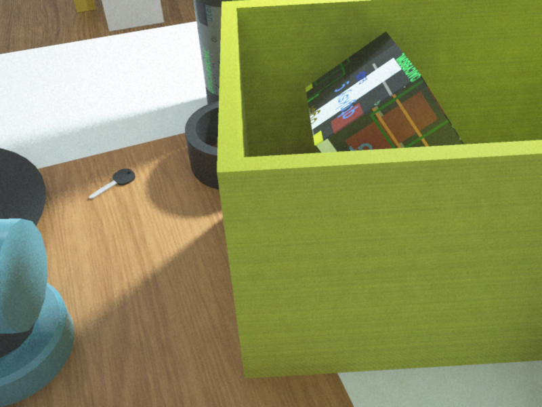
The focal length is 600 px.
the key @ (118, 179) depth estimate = 65.3 centimeters
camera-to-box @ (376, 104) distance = 37.3 centimeters
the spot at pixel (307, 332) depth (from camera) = 44.0 centimeters
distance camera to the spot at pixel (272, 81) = 51.0 centimeters
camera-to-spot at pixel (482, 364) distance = 48.3 centimeters
